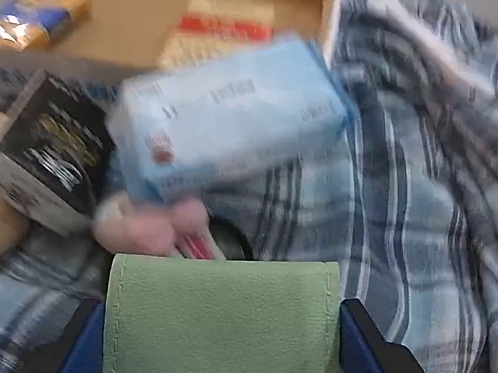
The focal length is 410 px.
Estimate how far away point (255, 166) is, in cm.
13.7
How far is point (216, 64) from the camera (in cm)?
14.3
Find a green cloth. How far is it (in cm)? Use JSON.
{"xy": [219, 357], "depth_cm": 10.6}
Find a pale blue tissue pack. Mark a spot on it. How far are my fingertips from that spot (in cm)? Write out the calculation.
Where the fingertips would meet: pixel (224, 310), depth: about 12.9 cm
Pale blue tissue pack: pixel (200, 127), depth: about 13.1 cm
Forward = object depth - fingertip depth = 13.1 - 12.9 = 0.2 cm
Right of the fingertips: about -0.8 cm
Down from the fingertips: about -6.0 cm
Distance = sqrt(forward^2 + right^2 + down^2) = sqrt(0.2^2 + (-0.8)^2 + (-6.0)^2) = 6.1 cm
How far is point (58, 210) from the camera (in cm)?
14.2
